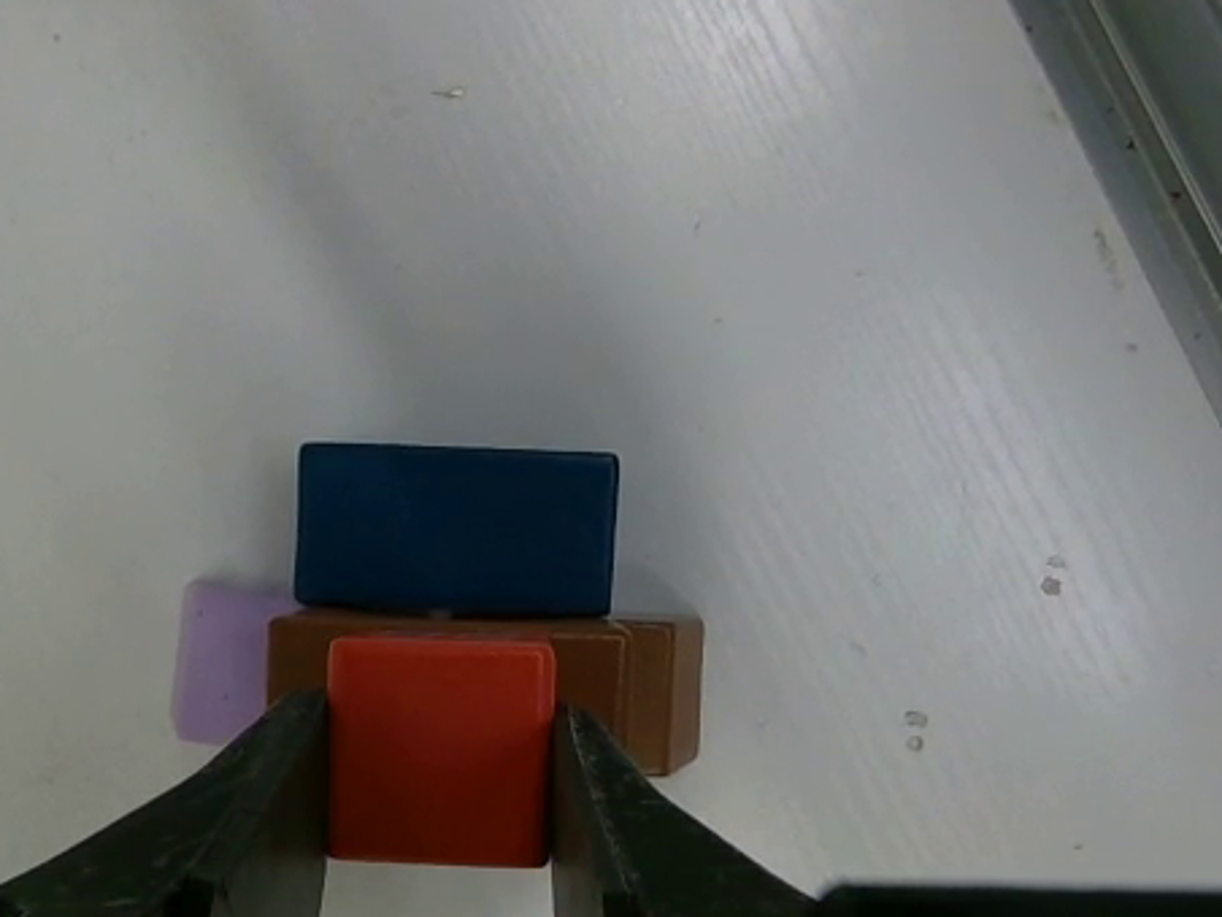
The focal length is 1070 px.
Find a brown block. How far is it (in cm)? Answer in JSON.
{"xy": [625, 669], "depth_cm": 17.1}
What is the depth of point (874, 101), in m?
0.22
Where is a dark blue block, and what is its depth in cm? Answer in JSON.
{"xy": [409, 528], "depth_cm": 19.6}
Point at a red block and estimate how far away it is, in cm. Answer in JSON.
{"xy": [439, 737], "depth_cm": 13.9}
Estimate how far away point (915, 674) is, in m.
0.22
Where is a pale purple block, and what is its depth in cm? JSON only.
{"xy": [223, 642], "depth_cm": 21.5}
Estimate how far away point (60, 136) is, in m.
0.23
